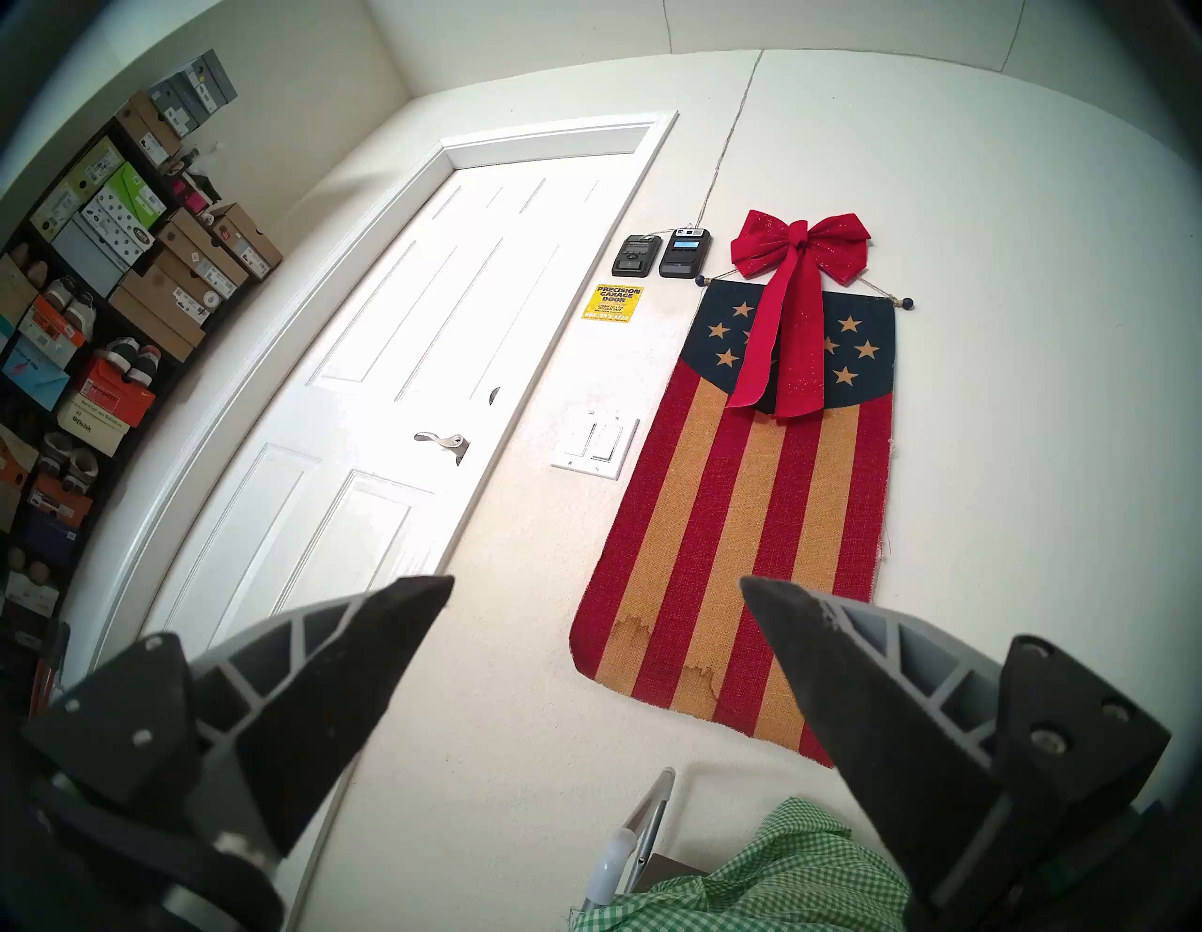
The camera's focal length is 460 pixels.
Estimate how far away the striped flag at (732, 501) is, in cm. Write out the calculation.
Real size ≈ 33.4 cm
Endpoints: (632, 477), (879, 537)
Apparent size = √((879 - 632)² + (537 - 477)²) = 254 px
Depth = focal length × real size / apparent size = 460 × 33.4 / 254 = 60.5 cm
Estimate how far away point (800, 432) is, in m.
0.648
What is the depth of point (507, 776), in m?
0.520
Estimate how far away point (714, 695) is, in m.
0.512
